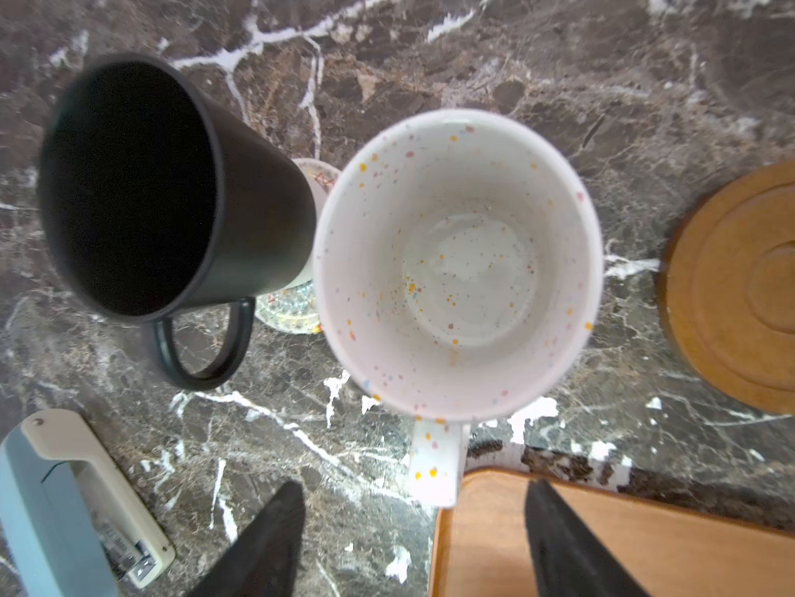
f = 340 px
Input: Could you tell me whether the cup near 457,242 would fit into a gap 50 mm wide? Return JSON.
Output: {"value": false}
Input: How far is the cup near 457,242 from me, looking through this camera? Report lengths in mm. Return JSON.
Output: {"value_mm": 194}
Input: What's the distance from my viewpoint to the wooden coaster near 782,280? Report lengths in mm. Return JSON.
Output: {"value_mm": 160}
